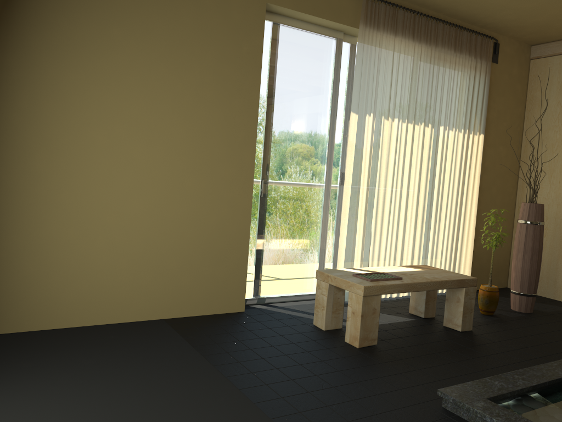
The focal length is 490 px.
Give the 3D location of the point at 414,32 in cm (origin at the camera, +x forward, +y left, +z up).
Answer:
(433, -118, 152)

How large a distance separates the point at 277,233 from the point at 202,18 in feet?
5.67

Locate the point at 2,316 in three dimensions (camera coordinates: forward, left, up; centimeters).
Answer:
(287, 164, -67)

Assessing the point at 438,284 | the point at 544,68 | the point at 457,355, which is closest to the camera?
the point at 457,355

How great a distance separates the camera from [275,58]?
3.86 m

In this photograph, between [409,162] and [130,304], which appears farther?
[409,162]

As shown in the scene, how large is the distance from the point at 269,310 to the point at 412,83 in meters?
2.35

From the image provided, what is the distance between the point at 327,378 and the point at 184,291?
131 cm

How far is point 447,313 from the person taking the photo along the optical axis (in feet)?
12.1

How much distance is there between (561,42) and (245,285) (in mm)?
4100

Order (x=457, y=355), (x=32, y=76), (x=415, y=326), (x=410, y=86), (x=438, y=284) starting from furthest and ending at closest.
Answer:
(x=410, y=86), (x=415, y=326), (x=438, y=284), (x=457, y=355), (x=32, y=76)

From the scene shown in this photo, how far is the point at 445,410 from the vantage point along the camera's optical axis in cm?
231

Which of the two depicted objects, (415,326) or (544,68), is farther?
(544,68)

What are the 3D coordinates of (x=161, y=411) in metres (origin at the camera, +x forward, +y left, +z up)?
(2.11, 0.52, -0.90)

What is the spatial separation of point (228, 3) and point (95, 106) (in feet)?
3.90

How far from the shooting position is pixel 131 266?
3240mm

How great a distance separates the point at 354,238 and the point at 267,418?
7.38 ft

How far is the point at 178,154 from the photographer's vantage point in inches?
131

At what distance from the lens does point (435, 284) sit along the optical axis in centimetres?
340

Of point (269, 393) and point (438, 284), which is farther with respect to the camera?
point (438, 284)

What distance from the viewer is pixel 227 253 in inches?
142

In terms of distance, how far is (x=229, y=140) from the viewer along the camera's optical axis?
353cm

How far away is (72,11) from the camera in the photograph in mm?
2920
